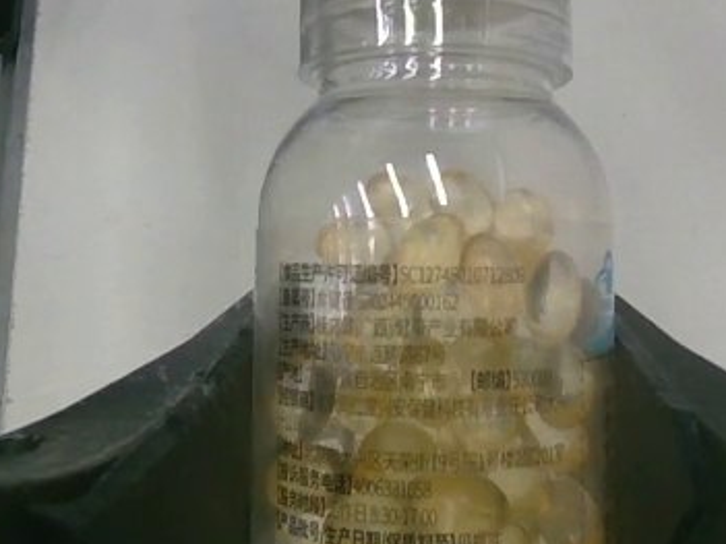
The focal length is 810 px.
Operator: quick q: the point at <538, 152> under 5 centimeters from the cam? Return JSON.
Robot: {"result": false}
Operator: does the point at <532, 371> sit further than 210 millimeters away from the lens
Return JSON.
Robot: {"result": false}
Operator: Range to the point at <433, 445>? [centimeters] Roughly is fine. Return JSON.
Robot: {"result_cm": 9}
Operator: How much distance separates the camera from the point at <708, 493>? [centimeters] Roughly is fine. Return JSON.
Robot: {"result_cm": 7}
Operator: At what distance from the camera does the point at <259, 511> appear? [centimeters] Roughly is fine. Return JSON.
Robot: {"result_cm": 11}
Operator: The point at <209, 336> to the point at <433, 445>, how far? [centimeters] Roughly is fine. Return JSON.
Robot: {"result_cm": 4}
